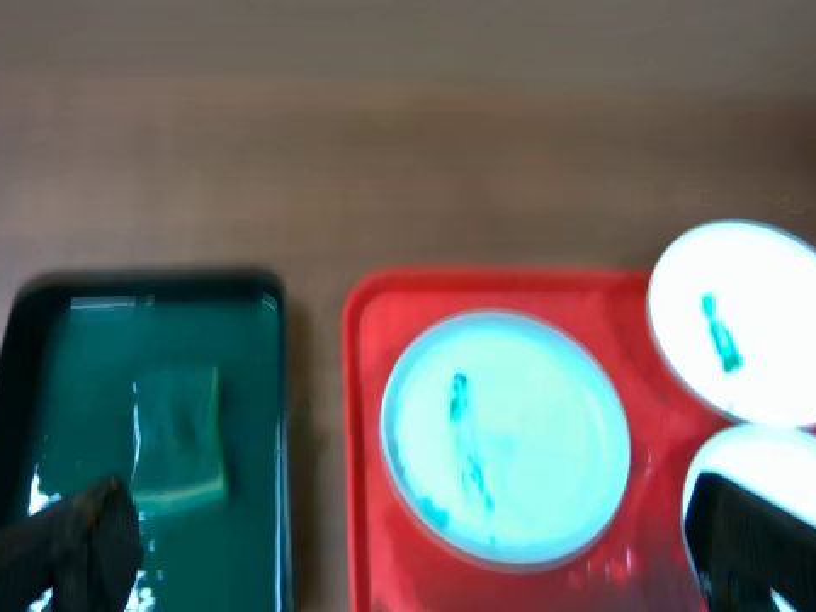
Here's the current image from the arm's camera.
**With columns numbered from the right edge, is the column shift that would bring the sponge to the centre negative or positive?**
negative

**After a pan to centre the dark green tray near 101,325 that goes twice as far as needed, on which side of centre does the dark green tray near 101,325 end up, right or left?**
right

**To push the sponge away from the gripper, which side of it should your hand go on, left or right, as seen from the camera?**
right

